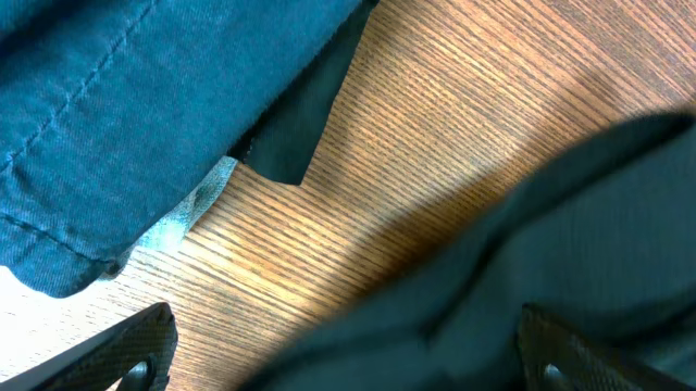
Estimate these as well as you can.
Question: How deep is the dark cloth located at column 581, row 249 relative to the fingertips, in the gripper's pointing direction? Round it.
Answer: Approximately 0.05 m.

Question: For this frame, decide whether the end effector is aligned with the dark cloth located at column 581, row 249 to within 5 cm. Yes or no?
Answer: No.

